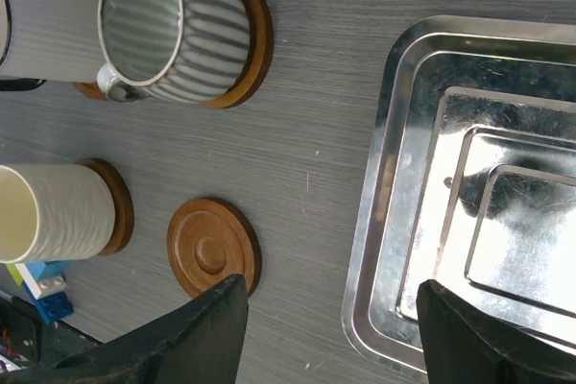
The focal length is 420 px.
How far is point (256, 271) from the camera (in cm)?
37.9
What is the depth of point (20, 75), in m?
0.348
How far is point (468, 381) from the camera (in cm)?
9.2
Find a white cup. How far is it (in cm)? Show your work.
Location: (37, 206)
Endpoints: (39, 165), (40, 261)
Span in the image = sqrt((40 - 39)**2 + (261 - 165)**2) = 96 px
True span ~ 8.8 cm
Distance = focal length * true span / span in the image = 420 * 8.8 / 96 = 38.5 cm
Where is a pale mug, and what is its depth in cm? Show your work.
Location: (159, 48)
Endpoints: (103, 51), (248, 51)
Span in the image = 248 - 103 = 145 px
True span ~ 10.4 cm
Distance = focal length * true span / span in the image = 420 * 10.4 / 145 = 30.1 cm
